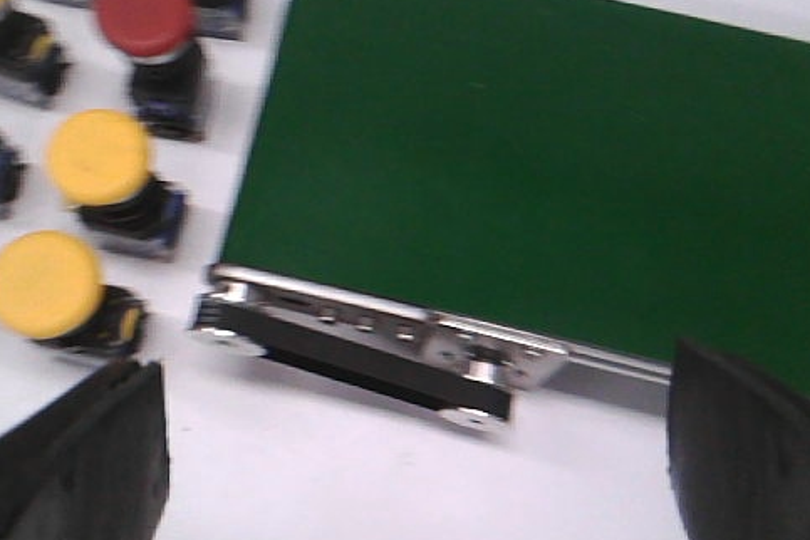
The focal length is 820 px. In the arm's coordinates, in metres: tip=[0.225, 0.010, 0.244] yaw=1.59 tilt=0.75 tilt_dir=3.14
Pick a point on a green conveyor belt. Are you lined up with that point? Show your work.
Green conveyor belt: pixel (581, 168)
Spot straight below the gripper: (382, 528)
Error right in the picture ≈ 0.072 m
Error up in the picture ≈ 0.130 m
Picture right, in the arm's axes = (cos(yaw), sin(yaw)) = (cos(1.59), sin(1.59)) = (-0.019, 1.000)
Picture up, in the arm's axes = (-sin(yaw), cos(yaw)) = (-1.000, -0.019)
Move = error right · picture right + error up · picture up = 0.072 · (-0.019, 1.000) + 0.130 · (-1.000, -0.019) = (-0.131, 0.070) m
Target = tip + move = (0.225, 0.010) + (-0.131, 0.070) = (0.094, 0.080) m
Length of the move = √((-0.131)² + 0.070²) = 0.149 m
Lined up (within 0.02 m)? 0.149 ≥ 0.02, so no
